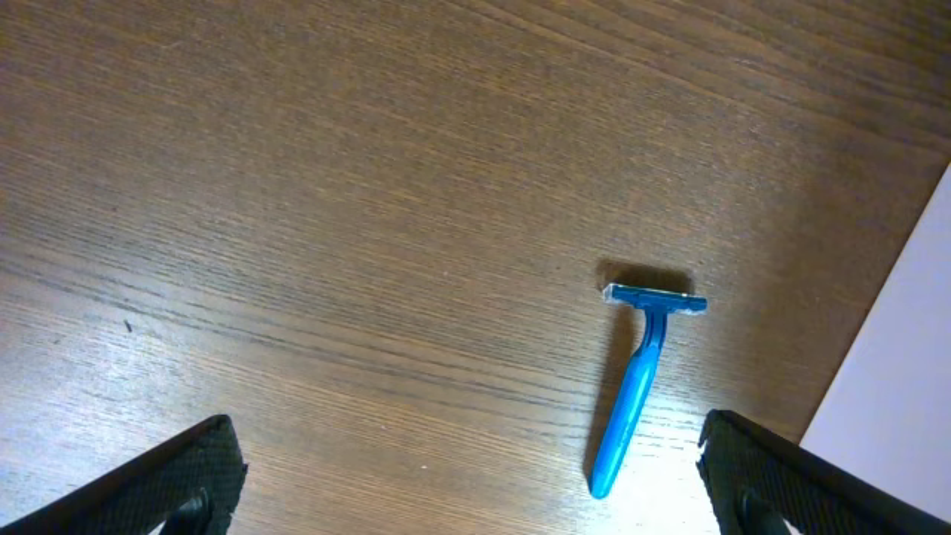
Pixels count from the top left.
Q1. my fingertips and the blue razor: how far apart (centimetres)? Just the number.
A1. 13.5

